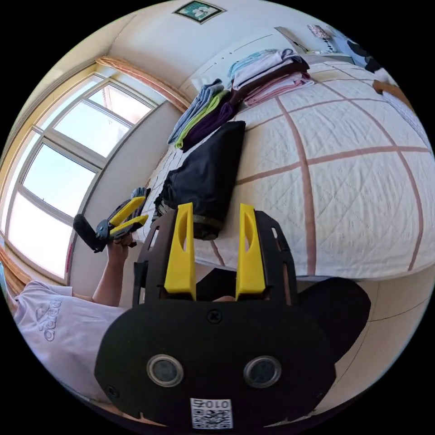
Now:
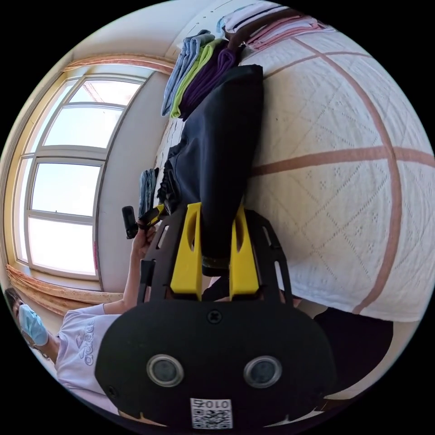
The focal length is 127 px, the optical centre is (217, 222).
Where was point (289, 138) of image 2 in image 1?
[250, 167]
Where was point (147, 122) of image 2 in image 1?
[148, 146]
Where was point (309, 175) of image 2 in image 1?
[257, 183]
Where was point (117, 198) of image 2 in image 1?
[103, 207]
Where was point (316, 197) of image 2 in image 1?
[260, 193]
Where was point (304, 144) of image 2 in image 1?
[257, 169]
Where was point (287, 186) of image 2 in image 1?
[245, 190]
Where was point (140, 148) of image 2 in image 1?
[137, 168]
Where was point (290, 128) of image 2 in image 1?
[251, 162]
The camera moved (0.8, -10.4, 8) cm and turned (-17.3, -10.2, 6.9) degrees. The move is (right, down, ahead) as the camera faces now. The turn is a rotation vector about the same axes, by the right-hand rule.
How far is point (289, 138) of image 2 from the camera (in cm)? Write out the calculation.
In image 1: (250, 167)
Lens distortion: too large to triangulate
Estimated depth ≈ 11.8 cm
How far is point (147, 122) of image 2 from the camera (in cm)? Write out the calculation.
In image 1: (148, 146)
Lens distortion: too large to triangulate
Estimated depth ≈ 106.5 cm
